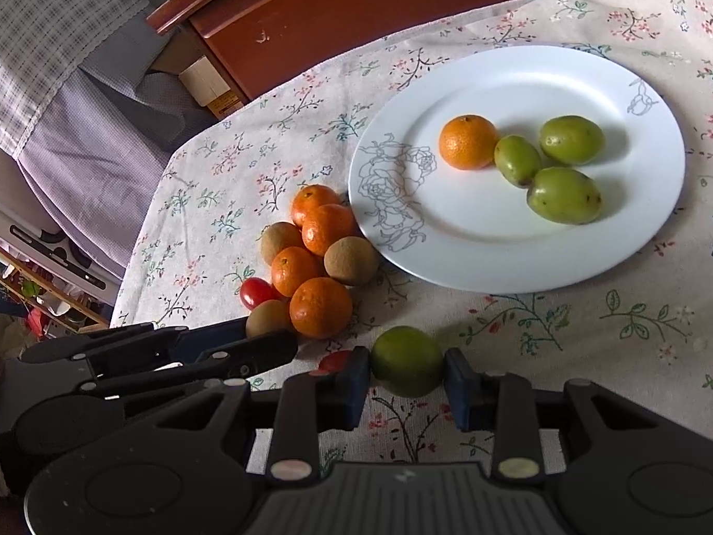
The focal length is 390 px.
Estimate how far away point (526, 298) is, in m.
0.17
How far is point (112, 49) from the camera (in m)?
0.39
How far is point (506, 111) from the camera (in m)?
0.24
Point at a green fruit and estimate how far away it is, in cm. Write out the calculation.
Location: (408, 360)
Edges: (407, 326), (407, 398)
Size in pixels = 398 - 326 = 72 px
Real size: about 2.7 cm
Depth = focal length * real size / size in pixels = 390 * 2.7 / 72 = 14.6 cm
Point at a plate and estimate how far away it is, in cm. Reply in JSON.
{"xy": [643, 227], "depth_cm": 15.4}
